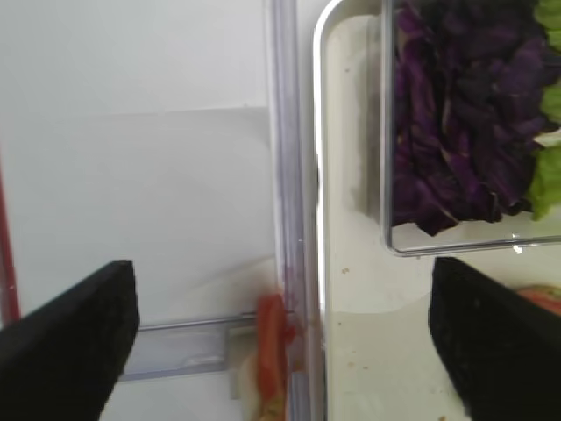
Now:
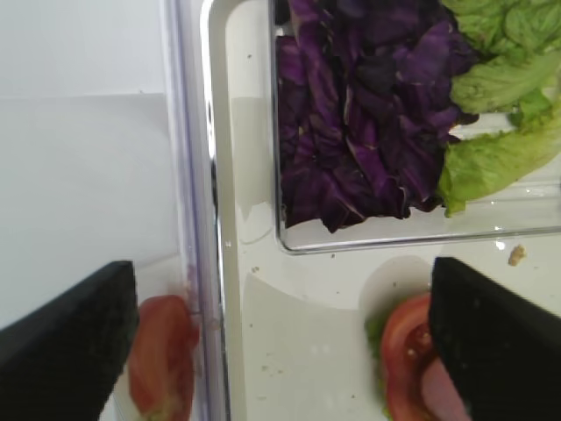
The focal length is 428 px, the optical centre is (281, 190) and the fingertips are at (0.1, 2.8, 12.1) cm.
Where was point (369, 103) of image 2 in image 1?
[466, 114]
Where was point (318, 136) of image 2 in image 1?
[416, 144]
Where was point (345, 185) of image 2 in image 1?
[440, 191]
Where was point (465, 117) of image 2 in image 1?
[550, 125]
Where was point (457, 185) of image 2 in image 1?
[548, 190]
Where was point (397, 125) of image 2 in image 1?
[491, 134]
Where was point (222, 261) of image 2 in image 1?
[323, 262]
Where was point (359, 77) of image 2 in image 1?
[461, 89]
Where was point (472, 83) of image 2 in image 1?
[560, 94]
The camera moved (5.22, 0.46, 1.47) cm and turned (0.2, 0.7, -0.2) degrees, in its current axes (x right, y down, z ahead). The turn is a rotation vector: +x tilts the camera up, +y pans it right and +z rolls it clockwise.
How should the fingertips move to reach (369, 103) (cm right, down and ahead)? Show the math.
Match in image 1: (466, 114)
Lens distortion: small
With the camera's turn undone = (466, 114) rotated by (-0.2, -0.7, 0.2) degrees = (460, 117)
Shift in x = 460 - 369 = 91 px
Pixels from centre = 460 - 281 = 179 px
Depth = (focal length * move right - pixels from centre * move ahead) / shift = (428 * 5.22 - 179 * 1.47) / 91 = (2234.16 - 263.13) / 91 = 1971.03 / 91 = 21.7 cm
Right of the camera = (x - centre x) * depth / focal length = (369 - 281) * 21.7 / 428 = 4.5 cm
Down from the camera = (y - centre y) * depth / focal length = (103 - 190) * 21.7 / 428 = -4.4 cm
Offset = (right, down, depth) - fingertips = (4.5, -4.4, 21.7) - (0.1, 2.8, 12.1) = (4.4, -7.2, 9.6) cm
Would closing now pinch that exact spot? no
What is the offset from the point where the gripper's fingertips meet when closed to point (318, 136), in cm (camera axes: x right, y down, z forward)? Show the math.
Match in image 1: (416, 144)
Lens distortion: small
With the camera's turn undone = (416, 144) rotated by (-0.2, -0.7, 0.2) degrees = (410, 146)
Shift in x = 410 - 318 = 92 px
Pixels from centre = 410 - 281 = 129 px
Depth = (focal length * move right - pixels from centre * move ahead) / shift = (428 * 5.22 - 129 * 1.47) / 92 = (2234.16 - 189.63) / 92 = 2044.53 / 92 = 22.2 cm
Right of the camera = (x - centre x) * depth / focal length = (318 - 281) * 22.2 / 428 = 1.9 cm
Down from the camera = (y - centre y) * depth / focal length = (136 - 190) * 22.2 / 428 = -2.8 cm
Offset = (right, down, depth) - fingertips = (1.9, -2.8, 22.2) - (0.1, 2.8, 12.1) = (1.8, -5.6, 10.1) cm
Would closing now pinch that exact spot? no
